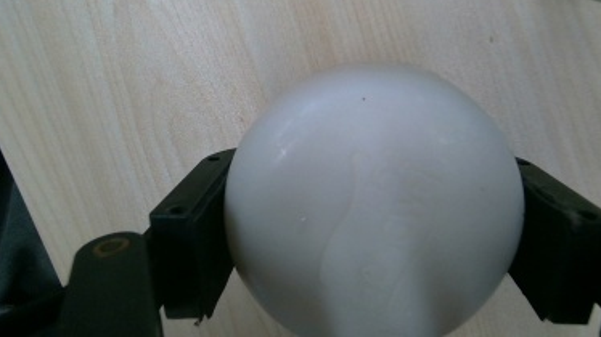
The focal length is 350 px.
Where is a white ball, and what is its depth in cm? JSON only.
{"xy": [376, 201], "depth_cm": 6.5}
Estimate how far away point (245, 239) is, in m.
0.072
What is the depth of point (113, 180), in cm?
13.7
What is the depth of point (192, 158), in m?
0.134
